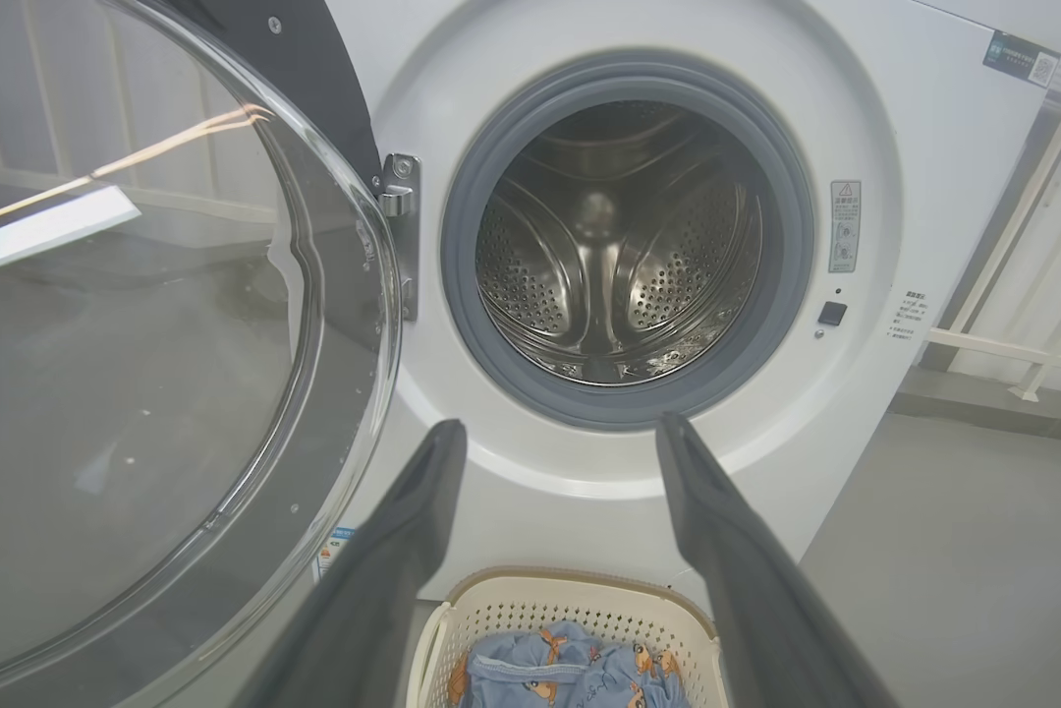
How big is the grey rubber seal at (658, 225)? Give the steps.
Actual size ~ 31.0 cm
Edges: (457, 326), (797, 156)
Size in the image = sqrt((797 - 457)**2 + (326 - 156)**2) = 380 px
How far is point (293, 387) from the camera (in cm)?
29.9
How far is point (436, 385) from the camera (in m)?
0.45
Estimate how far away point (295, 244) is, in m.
0.26
